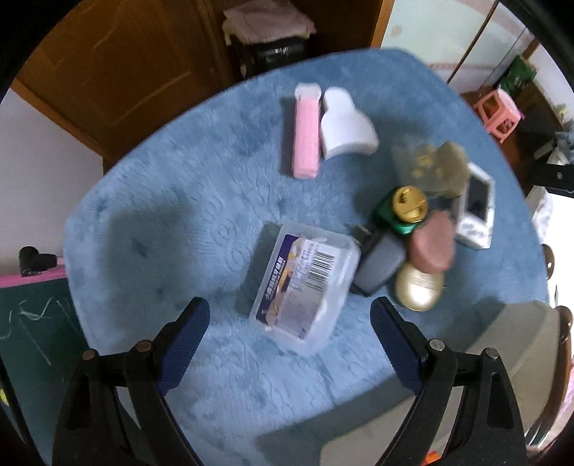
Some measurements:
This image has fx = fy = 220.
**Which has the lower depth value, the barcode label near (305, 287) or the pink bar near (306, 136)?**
the barcode label

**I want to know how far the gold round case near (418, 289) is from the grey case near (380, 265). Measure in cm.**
~4.3 cm

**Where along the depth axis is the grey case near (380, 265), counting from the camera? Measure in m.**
~0.161 m

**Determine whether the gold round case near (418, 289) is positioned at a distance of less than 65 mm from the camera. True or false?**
false

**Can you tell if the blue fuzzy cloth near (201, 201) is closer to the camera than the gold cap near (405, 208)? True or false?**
false

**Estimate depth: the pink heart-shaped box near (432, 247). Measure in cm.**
~15.4 cm

